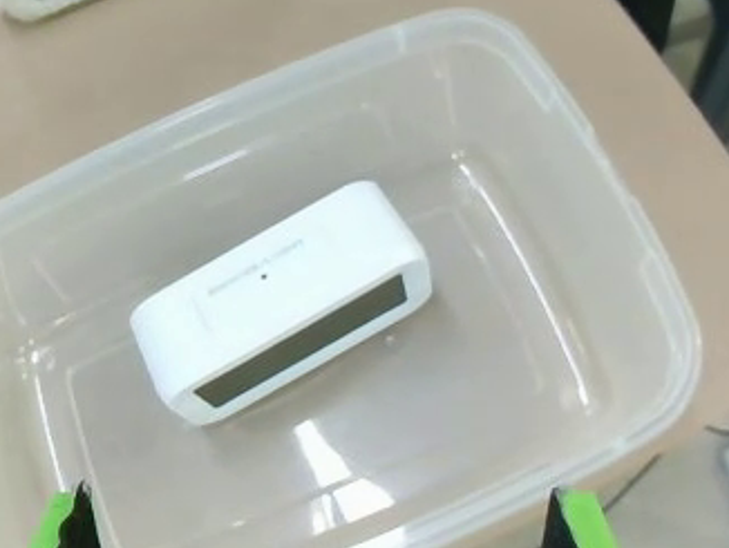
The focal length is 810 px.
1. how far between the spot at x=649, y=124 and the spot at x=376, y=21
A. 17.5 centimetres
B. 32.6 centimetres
A
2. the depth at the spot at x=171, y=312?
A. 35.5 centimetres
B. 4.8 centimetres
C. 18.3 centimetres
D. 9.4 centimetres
A
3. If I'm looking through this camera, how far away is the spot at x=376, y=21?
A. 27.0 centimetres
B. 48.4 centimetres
B
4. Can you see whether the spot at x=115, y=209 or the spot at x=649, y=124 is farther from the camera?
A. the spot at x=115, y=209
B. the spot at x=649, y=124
B
